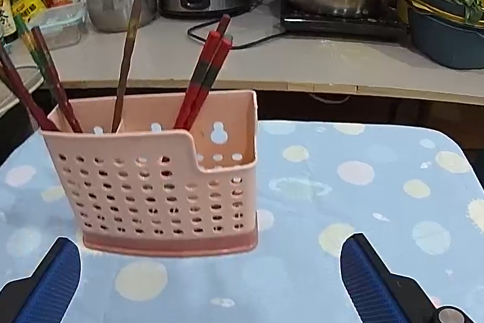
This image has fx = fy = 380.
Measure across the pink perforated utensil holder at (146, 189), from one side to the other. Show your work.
True size: about 15.8 cm
Edge pixels: (148, 94), (153, 255)
Size in the image = sqrt((153 - 148)^2 + (255 - 94)^2) = 161 px
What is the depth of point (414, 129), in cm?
51.4
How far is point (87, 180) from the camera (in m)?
0.32
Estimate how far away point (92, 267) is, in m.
0.35
